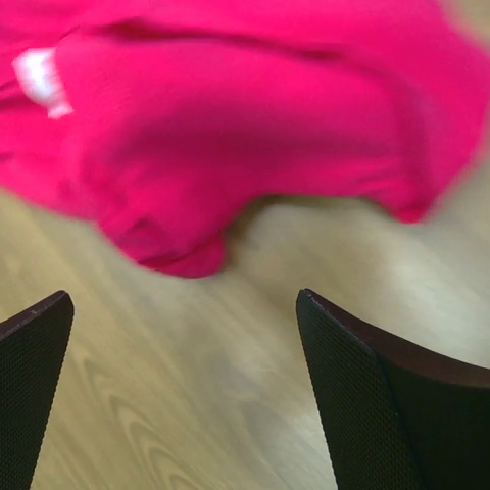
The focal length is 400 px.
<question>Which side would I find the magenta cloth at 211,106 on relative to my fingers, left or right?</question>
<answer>Right</answer>
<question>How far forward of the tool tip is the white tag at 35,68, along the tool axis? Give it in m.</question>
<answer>0.129 m</answer>
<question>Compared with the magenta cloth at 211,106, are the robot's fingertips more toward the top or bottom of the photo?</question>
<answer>Bottom</answer>
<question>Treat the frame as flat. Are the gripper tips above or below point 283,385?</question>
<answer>Above</answer>
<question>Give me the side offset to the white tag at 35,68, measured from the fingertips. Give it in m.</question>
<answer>Left 0.080 m</answer>
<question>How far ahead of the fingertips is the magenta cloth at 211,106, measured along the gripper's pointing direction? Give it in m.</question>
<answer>0.060 m</answer>
